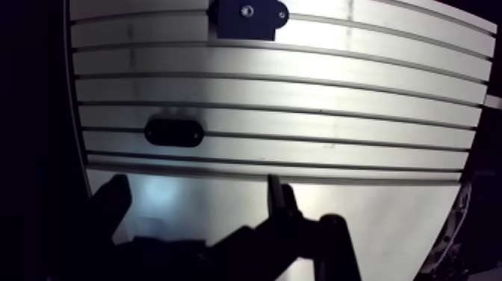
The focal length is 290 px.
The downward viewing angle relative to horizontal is 68 degrees.
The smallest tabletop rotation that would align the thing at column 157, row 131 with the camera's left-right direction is 5 degrees.
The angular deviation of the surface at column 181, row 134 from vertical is 75 degrees.
